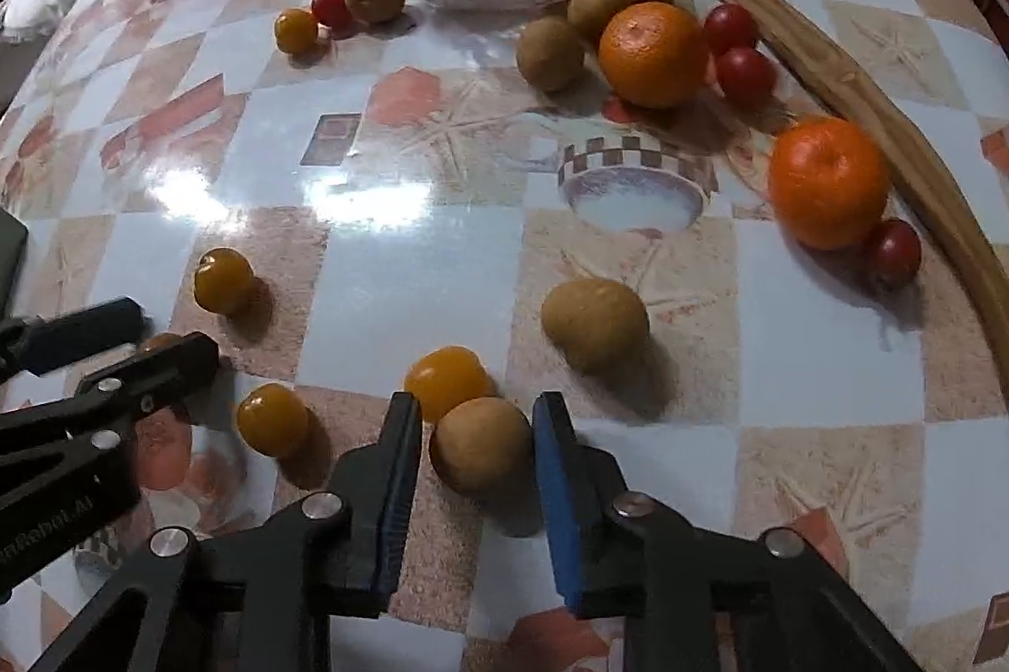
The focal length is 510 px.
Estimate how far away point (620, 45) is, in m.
0.147
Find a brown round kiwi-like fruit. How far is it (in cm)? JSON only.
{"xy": [549, 52], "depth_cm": 16.0}
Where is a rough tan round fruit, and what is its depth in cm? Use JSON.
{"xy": [595, 323], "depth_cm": 11.9}
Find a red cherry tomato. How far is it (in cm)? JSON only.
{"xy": [747, 79], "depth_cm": 14.6}
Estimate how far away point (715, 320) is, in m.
0.134
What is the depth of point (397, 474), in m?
0.087
